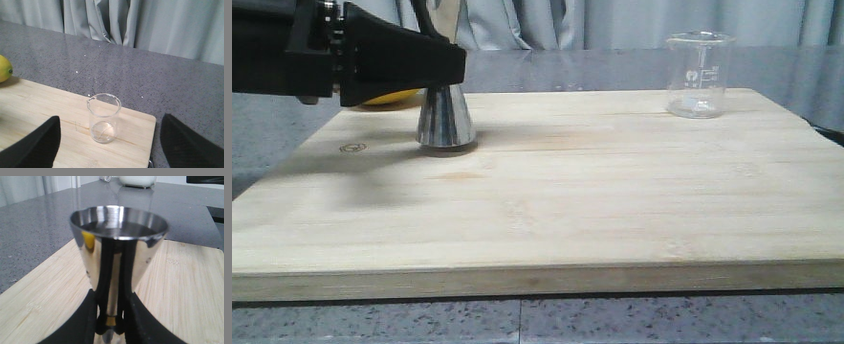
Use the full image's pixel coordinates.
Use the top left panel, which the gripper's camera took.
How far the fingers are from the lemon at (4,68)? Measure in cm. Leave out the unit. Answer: 31.5
